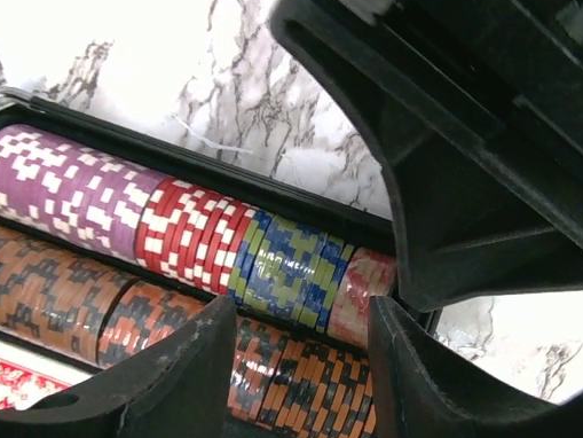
(1) Depth reading at the spot at (454, 284)? Tell me briefly.
Solution: Estimated at 15.6 centimeters.
(2) Depth reading at the spot at (338, 233)? Tell me briefly.
Solution: Estimated at 20.6 centimeters.
(3) Depth reading at the spot at (441, 320)? Tell me briefly.
Solution: Estimated at 22.8 centimeters.
(4) Depth reading at the spot at (574, 103)? Tell me briefly.
Solution: Estimated at 8.5 centimeters.
(5) Depth reading at the spot at (396, 165)? Tell me briefly.
Solution: Estimated at 12.1 centimeters.
(6) Depth reading at the spot at (151, 25)? Tell me briefly.
Solution: Estimated at 25.1 centimeters.
(7) Measure the spot at (574, 103) to the spot at (396, 165), straight line. Tell me briefly.
Solution: 4.4 centimeters or so.
(8) What is the true 3D distance from the spot at (454, 284) to the spot at (151, 25)? Tell me briefly.
Solution: Close to 19.1 centimeters.
